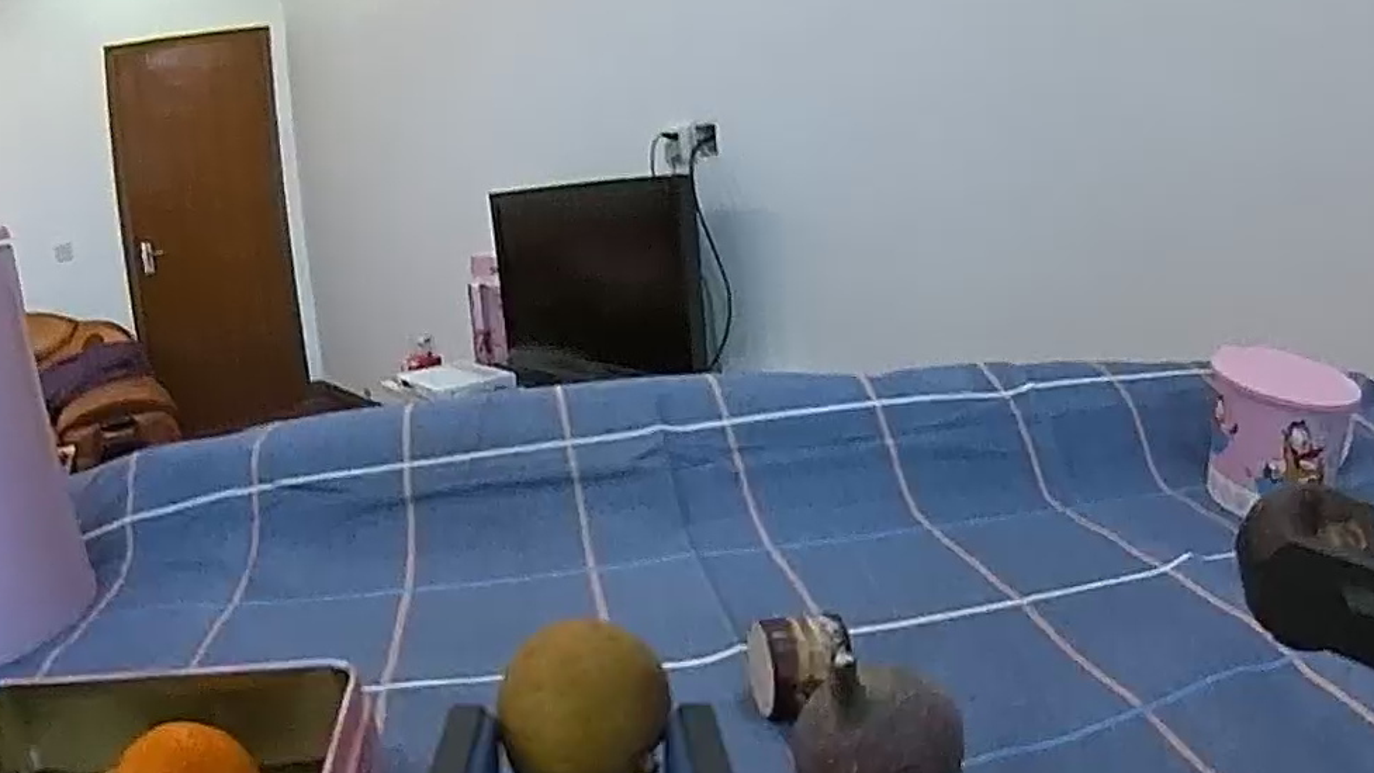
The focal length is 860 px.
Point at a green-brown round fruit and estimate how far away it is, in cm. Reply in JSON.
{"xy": [584, 697], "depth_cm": 11.4}
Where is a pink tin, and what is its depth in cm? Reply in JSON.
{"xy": [1279, 406], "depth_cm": 34.8}
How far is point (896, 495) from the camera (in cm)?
44.5
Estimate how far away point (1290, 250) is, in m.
0.799
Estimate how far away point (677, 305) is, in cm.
170.6
